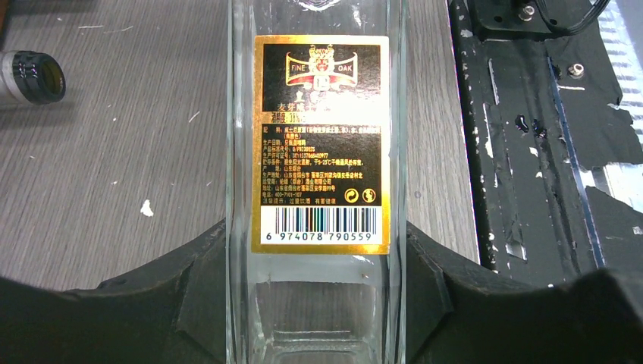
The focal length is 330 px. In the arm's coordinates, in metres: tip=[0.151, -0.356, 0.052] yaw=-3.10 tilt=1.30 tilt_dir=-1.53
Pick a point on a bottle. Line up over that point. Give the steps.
Bottle: pixel (315, 218)
Going straight down, the gripper lands at: (315, 223)
Error right in the picture ≈ 0.000 m
Error up in the picture ≈ -0.013 m
Picture right, in the arm's axes = (cos(yaw), sin(yaw)) = (cos(-3.10), sin(-3.10)) = (-0.999, -0.042)
Picture up, in the arm's axes = (-sin(yaw), cos(yaw)) = (0.042, -0.999)
Move = error right × picture right + error up × picture up = 0.000 × (-0.999, -0.042) + (-0.013) × (0.042, -0.999) = (-0.001, 0.013) m
New position = tip + move = (0.151, -0.356) + (-0.001, 0.013) = (0.150, -0.343) m
Length of the move = √((-0.001)² + 0.013²) = 0.013 m
Lined up before the move (within 0.02 m)? 0.013 < 0.02, so yes
